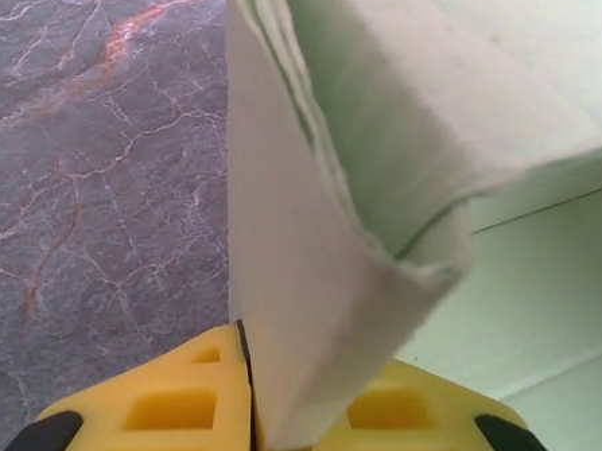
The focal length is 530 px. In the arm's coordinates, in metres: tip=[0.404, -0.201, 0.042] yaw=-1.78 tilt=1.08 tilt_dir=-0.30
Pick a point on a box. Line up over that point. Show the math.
Box: at (453, 39)
Where the gripper would land: (277, 357)
Offset right in the picture ≈ 0.007 m
Offset up in the picture ≈ 0.013 m
Picture right, in the arm's axes = (cos(yaw), sin(yaw)) = (cos(-1.78), sin(-1.78)) = (-0.208, -0.978)
Picture up, in the arm's axes = (-sin(yaw), cos(yaw)) = (0.978, -0.208)
Move = offset right × picture right + offset up × picture up = 0.007 × (-0.208, -0.978) + 0.013 × (0.978, -0.208) = (0.011, -0.010) m
Goal = tip + move = (0.404, -0.201) + (0.011, -0.010) = (0.415, -0.211) m
Length of the move = √(0.011² + (-0.010)²) = 0.015 m
Already lined up (within 0.02 m)? 0.015 < 0.02, so yes
